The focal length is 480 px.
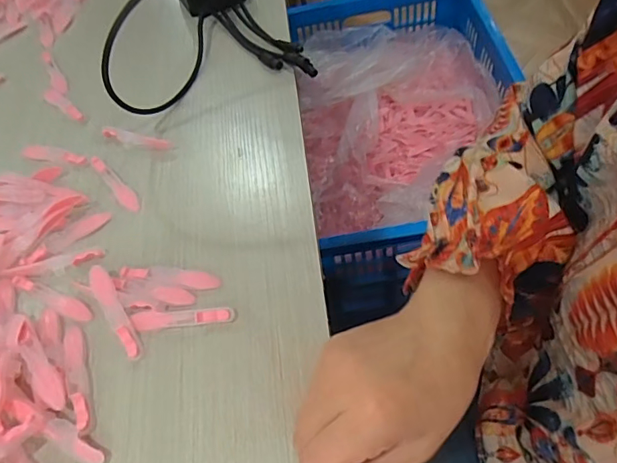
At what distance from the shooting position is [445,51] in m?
1.03

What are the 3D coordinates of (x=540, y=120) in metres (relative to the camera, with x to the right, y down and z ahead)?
(0.160, -0.077, 0.333)

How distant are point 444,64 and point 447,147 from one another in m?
0.21

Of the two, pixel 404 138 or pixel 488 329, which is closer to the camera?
pixel 488 329

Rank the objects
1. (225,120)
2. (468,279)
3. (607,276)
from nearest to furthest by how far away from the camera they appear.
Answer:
1. (607,276)
2. (468,279)
3. (225,120)

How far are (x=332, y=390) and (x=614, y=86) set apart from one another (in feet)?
0.76

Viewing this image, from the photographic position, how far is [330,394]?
23.7 centimetres

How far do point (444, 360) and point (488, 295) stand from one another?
54 millimetres

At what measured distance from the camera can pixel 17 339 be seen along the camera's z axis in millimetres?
332

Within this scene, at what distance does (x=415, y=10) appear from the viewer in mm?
1123

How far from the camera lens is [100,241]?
0.39m

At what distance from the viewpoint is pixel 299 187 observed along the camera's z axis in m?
0.40

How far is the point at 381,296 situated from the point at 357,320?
7.3 cm

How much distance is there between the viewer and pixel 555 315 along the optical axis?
0.29m

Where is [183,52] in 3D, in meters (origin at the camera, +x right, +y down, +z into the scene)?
(-0.142, -0.203, 0.546)

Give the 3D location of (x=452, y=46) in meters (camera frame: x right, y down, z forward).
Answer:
(0.307, -0.396, 1.031)

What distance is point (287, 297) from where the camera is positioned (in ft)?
1.14

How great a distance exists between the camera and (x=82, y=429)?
0.31 meters

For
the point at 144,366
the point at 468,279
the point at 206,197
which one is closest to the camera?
the point at 468,279

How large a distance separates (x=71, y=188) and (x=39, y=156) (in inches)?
2.43

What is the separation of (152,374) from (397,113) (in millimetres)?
810

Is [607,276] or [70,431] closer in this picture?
[607,276]

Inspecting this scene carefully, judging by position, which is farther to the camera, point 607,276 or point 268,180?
point 268,180
